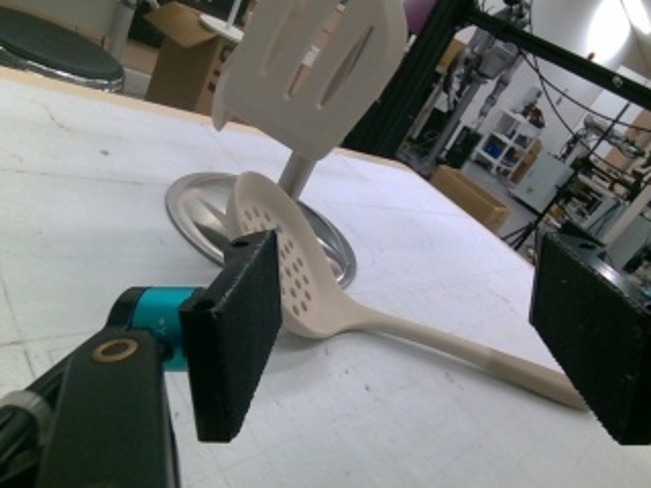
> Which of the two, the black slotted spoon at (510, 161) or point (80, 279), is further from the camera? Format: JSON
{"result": null}
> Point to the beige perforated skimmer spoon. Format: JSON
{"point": [271, 208]}
